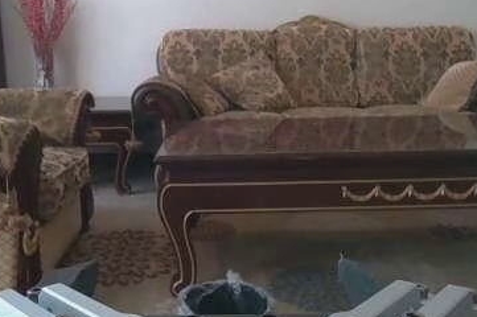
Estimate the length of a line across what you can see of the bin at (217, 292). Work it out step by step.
Real size: about 21.2 cm
Endpoints: (181, 292), (268, 294)
Size in the image = sqrt((268 - 181)^2 + (294 - 292)^2) = 87 px
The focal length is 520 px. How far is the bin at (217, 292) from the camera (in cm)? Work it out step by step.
Distance from the camera = focal length * real size / size in the image = 520 * 21.2 / 87 = 126.7 cm
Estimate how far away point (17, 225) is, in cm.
140.4
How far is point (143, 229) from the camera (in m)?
2.476
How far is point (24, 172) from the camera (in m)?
1.534
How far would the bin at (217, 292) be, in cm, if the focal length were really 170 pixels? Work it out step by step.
Distance from the camera = focal length * real size / size in the image = 170 * 21.2 / 87 = 41.4 cm
